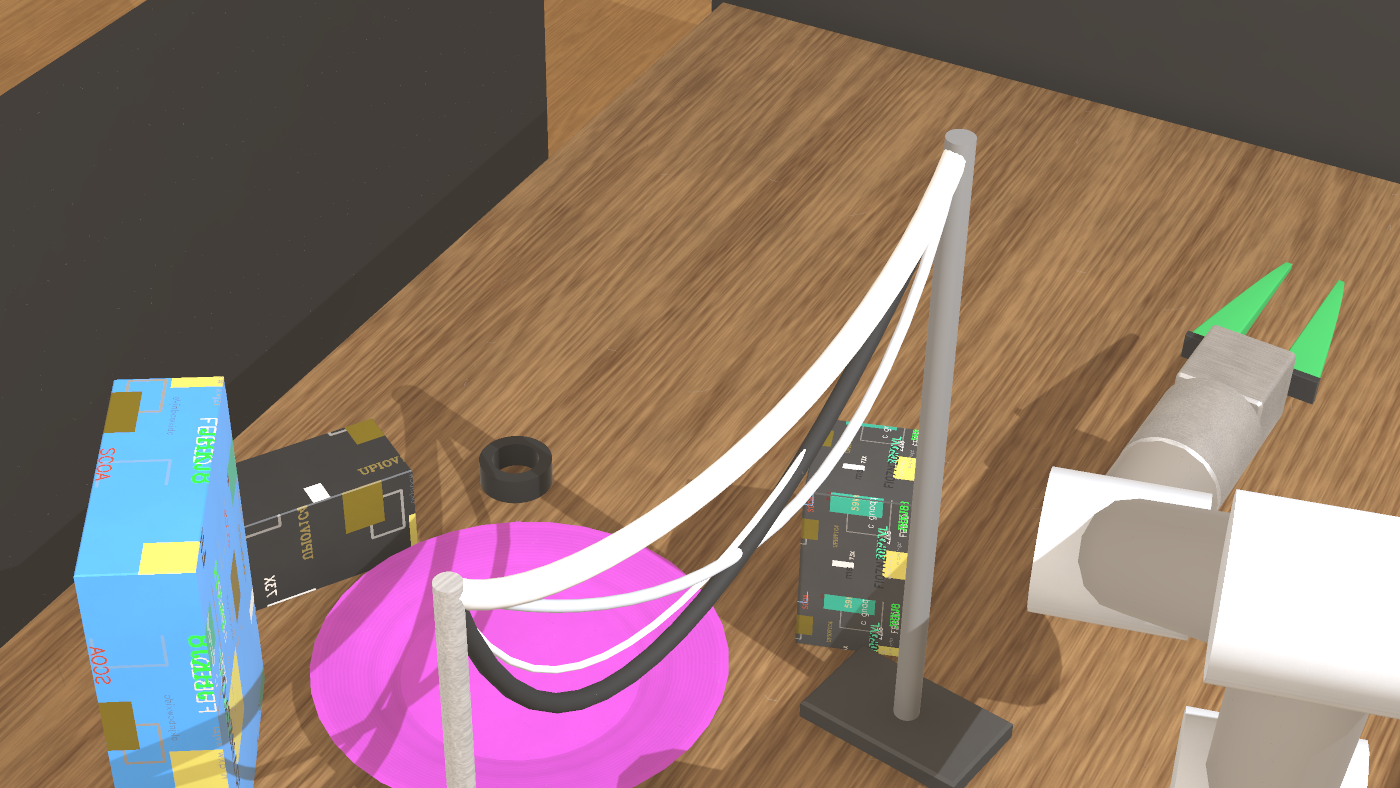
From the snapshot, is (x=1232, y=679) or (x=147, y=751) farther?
(x=147, y=751)

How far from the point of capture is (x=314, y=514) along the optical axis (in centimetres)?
151.5

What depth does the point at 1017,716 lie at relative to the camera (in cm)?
147.0

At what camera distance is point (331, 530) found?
5.020 ft

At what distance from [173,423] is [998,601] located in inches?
21.94

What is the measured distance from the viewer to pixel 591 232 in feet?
6.20

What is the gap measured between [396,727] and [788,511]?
14.14 inches

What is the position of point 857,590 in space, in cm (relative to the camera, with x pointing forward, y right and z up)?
(148.2, 9.8, -12.3)

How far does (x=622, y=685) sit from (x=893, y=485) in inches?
14.34

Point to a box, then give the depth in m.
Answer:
(324,511), 1.518 m

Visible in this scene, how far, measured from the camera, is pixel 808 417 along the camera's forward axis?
1705 mm

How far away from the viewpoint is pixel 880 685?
57.82 inches

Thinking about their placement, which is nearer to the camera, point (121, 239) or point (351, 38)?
point (121, 239)

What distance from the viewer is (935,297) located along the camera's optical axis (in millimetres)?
1256

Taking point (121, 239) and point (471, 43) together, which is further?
point (471, 43)

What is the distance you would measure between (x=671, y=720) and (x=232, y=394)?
0.73m

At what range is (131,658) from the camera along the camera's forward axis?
4.079 feet

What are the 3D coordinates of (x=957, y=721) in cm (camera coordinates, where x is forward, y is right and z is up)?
(144.5, 15.7, -19.9)
